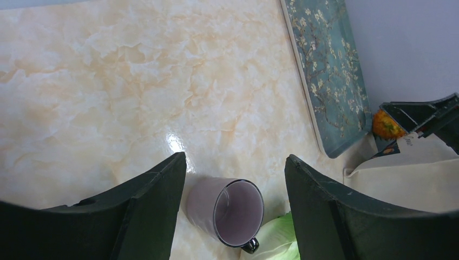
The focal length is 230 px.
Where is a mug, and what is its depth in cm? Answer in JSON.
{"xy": [225, 205], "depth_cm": 40.0}
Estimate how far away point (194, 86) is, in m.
0.390
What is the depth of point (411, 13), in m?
0.634
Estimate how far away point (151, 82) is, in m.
0.346
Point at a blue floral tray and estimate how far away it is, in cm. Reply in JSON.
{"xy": [316, 17], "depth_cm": 62.7}
